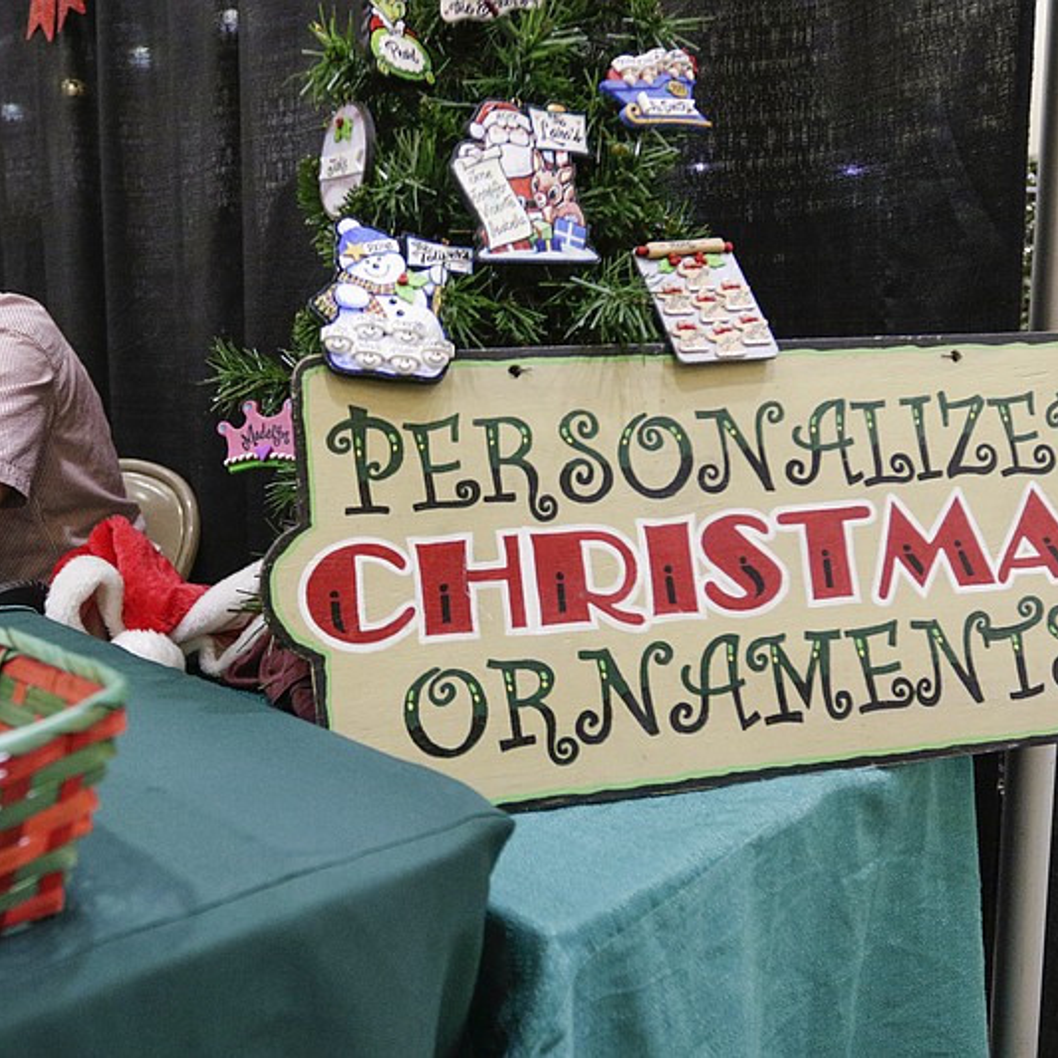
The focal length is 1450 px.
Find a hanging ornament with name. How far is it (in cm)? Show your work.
Position in the image: (382, 310)
Opposite edges: (342, 219), (413, 380)
Size in pixels = √((413 − 342)² + (380 − 219)²) = 176 px
Real size ≈ 10.7 cm
Distance = focal length × real size ÷ size in pixels = 1450 × 10.7 ÷ 176 = 88.2 cm
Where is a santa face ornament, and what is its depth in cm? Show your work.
Position in the image: (525, 183)
Opposite edges: (505, 100), (542, 263)
Size in pixels = √((542 − 505)² + (263 − 100)²) = 167 px
Real size ≈ 10.5 cm
Distance = focal length × real size ÷ size in pixels = 1450 × 10.5 ÷ 167 = 91.2 cm
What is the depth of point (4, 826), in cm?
58.1
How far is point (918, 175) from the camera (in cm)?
121.5
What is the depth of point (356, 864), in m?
0.661
